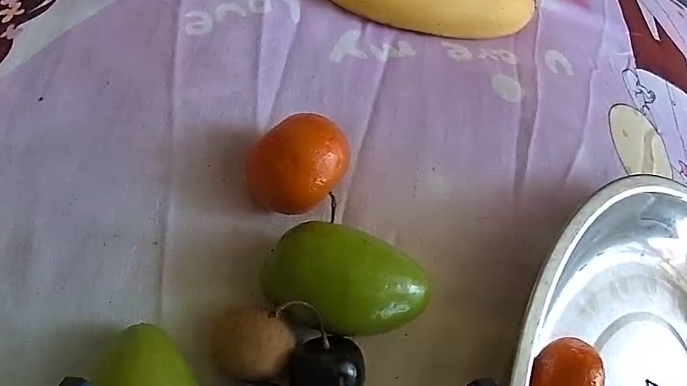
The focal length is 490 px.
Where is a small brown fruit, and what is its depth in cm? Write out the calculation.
Position in the image: (253, 345)
Edge pixels: (214, 327), (287, 361)
Span in the image = √((287 - 214)² + (361 - 327)²) = 81 px
Real span ≈ 2.5 cm
Distance = focal length · real span / span in the image = 490 · 2.5 / 81 = 15.1 cm
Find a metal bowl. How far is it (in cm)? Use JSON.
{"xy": [646, 276], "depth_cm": 20.0}
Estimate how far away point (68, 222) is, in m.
0.163
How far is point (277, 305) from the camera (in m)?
0.157
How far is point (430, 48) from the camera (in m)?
0.215
